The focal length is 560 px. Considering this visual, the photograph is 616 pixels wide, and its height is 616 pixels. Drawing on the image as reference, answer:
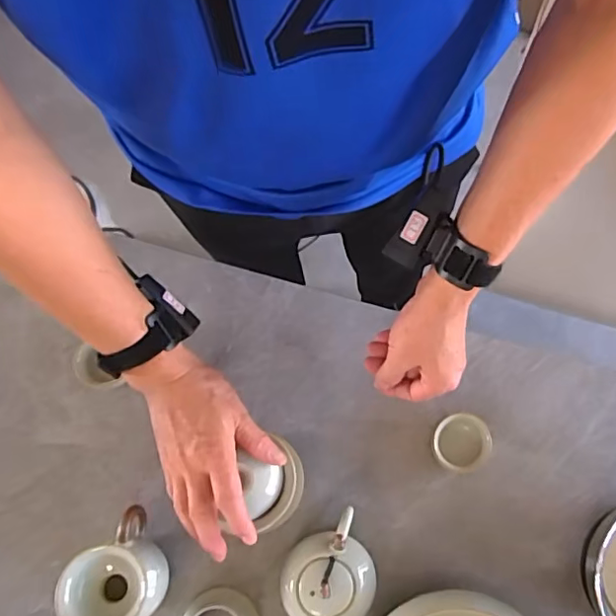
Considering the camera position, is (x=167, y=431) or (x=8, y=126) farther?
(x=167, y=431)

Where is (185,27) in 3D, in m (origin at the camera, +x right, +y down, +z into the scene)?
(-0.060, -0.141, 0.297)

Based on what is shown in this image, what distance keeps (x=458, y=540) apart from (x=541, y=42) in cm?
45.6

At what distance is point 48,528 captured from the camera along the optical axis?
59.1 centimetres

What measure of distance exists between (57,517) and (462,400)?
436 mm

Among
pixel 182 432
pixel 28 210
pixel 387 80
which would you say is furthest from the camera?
pixel 182 432

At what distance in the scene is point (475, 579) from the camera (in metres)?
0.54

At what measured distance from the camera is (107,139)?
0.72 metres

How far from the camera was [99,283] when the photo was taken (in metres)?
0.44

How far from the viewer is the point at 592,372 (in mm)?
586

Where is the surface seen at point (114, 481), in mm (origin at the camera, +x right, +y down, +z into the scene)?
(-198, 182, 605)

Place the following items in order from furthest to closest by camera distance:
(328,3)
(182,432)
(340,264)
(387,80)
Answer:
(340,264)
(182,432)
(387,80)
(328,3)

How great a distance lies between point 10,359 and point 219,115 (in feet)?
1.48

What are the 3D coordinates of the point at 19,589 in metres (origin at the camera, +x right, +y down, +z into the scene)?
(-0.280, 0.279, 0.578)

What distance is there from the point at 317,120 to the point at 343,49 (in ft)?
0.23

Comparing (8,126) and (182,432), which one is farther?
(182,432)

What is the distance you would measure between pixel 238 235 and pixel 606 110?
1.719 ft

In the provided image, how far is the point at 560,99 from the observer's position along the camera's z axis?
0.35 metres

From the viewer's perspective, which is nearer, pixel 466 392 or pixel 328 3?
pixel 328 3

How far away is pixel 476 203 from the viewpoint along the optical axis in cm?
42.6

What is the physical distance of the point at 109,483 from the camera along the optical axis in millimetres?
604

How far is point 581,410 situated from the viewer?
57.1cm

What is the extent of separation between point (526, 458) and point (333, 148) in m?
0.38
